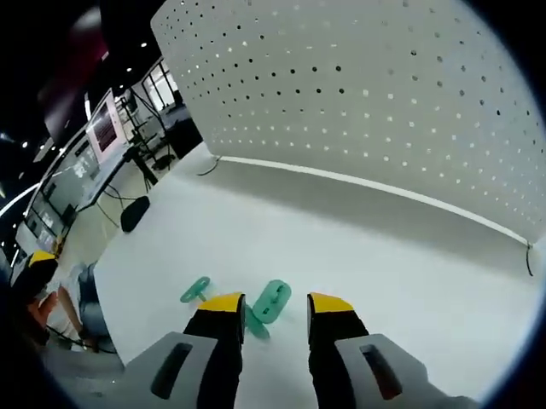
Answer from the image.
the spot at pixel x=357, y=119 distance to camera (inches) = 6.4
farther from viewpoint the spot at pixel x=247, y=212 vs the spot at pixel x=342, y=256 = spot at pixel x=247, y=212
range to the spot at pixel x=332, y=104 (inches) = 6.5
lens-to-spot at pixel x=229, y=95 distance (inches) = 8.7
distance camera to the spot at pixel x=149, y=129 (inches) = 132.7
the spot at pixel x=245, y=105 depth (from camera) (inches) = 8.9
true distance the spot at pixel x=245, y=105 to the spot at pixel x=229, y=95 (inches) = 1.3
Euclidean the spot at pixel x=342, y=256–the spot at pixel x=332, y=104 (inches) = 6.4
